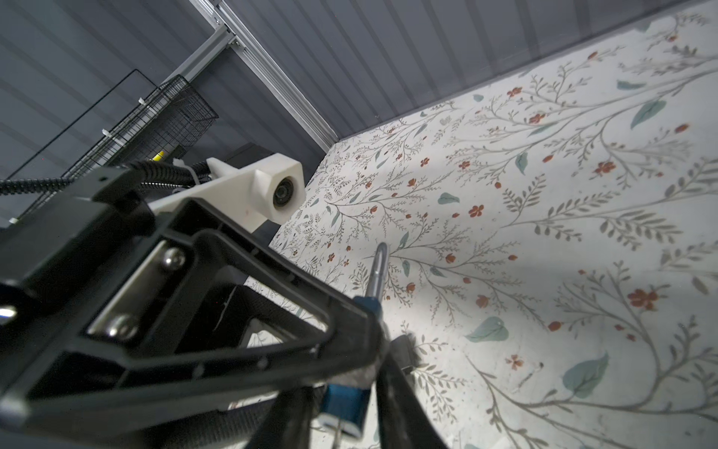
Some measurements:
The distance from the camera to the spot at (462, 431) is 18 cm.
Seen from the camera, the spot at (281, 79) lies at a depth of 70 cm.
The spot at (541, 335) sits 19 cm from the camera.
From the camera's viewpoint, the closer of the spot at (518, 118) and the spot at (257, 151) is the spot at (257, 151).
The estimated distance from the spot at (449, 49) to the spot at (257, 151) is 44 cm.
